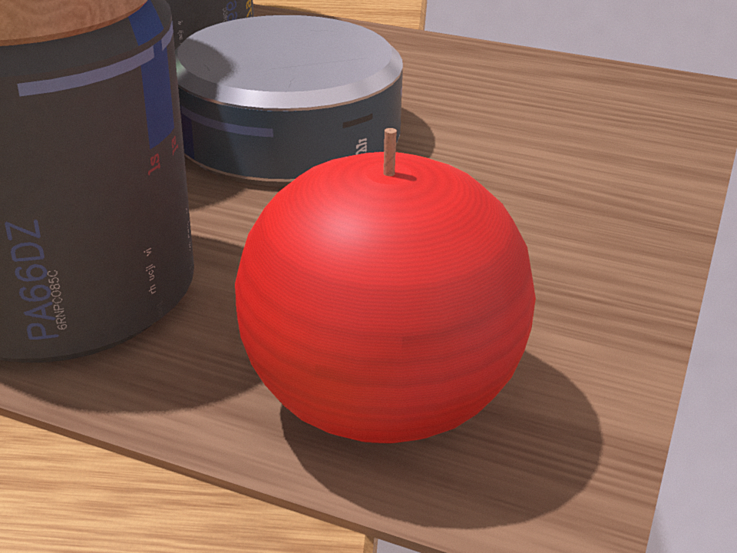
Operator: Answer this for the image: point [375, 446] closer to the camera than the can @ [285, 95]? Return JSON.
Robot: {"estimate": true}
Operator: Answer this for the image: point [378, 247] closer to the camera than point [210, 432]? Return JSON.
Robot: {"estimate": true}
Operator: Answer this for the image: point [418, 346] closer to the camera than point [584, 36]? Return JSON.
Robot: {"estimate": true}
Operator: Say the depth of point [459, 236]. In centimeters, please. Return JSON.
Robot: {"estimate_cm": 20.5}
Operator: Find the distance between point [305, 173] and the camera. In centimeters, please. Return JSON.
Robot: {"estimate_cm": 22.7}
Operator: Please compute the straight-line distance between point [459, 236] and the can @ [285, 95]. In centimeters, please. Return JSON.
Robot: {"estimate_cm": 13.9}
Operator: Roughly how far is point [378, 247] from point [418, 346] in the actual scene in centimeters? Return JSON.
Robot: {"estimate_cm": 2.2}
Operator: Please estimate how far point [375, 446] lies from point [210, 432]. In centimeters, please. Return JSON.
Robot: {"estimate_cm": 4.0}
